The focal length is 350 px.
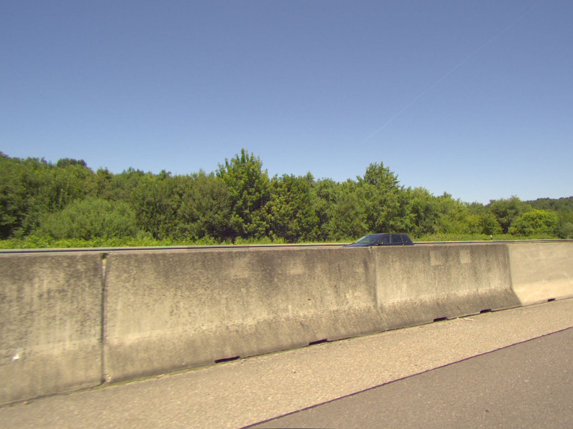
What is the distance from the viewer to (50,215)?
28.7 metres

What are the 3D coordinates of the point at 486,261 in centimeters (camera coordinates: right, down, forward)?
(378, 84, 656)

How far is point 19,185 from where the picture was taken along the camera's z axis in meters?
33.2

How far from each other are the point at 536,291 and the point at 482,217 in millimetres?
46217

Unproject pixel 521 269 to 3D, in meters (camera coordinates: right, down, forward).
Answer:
(4.84, 1.08, 7.13)

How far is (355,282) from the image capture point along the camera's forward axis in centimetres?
498

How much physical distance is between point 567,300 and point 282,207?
34.6 metres

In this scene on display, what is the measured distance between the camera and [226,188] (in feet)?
132

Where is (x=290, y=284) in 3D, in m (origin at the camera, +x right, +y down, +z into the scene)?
(0.06, 0.86, 4.49)

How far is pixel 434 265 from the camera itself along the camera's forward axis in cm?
580

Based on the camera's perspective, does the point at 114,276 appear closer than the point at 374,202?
Yes

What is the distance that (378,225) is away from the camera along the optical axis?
5653 centimetres

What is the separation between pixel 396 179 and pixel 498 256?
55.1 meters

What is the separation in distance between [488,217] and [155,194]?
42733 mm

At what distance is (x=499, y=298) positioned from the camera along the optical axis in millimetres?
6348

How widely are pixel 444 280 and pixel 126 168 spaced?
74.5 meters

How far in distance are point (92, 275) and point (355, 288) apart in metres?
3.27

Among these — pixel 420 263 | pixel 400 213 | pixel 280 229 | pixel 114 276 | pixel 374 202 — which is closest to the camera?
pixel 114 276

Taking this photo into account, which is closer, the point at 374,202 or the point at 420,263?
the point at 420,263

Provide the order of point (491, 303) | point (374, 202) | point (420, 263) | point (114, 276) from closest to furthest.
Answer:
point (114, 276)
point (420, 263)
point (491, 303)
point (374, 202)

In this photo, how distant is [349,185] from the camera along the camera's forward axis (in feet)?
202

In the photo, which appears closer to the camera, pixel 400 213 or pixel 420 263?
pixel 420 263

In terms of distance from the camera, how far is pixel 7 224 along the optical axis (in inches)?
1289
